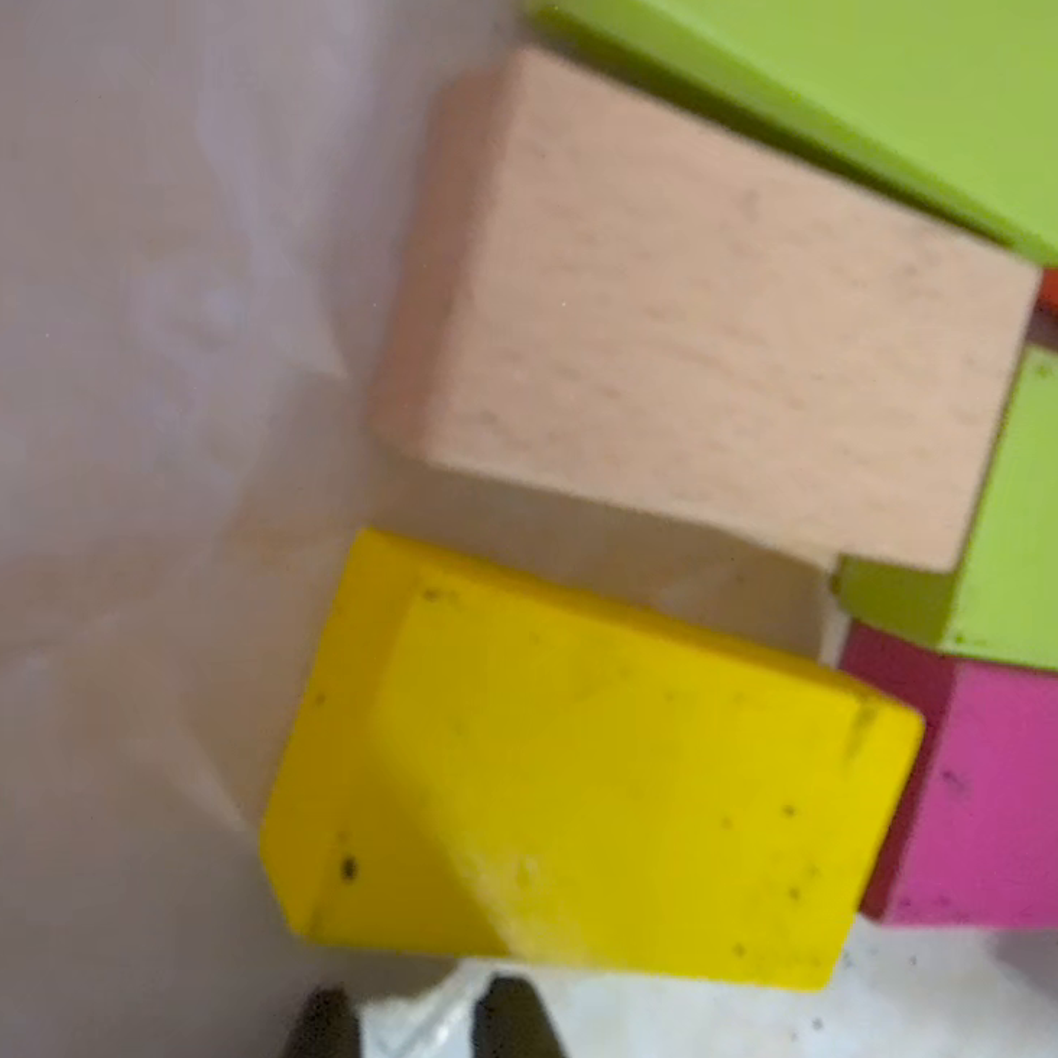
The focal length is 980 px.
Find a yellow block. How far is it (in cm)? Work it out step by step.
Position in the image: (574, 781)
Edges: (537, 962), (643, 612)
Apparent span = √((643 − 537)² + (962 − 612)²) = 366 px
True span ≈ 3.1 cm
Distance = focal length × true span ÷ apparent span = 980 × 3.1 ÷ 366 = 8.3 cm
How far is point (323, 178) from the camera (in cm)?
8.1
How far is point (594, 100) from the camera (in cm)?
7.4
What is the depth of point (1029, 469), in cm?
10.0
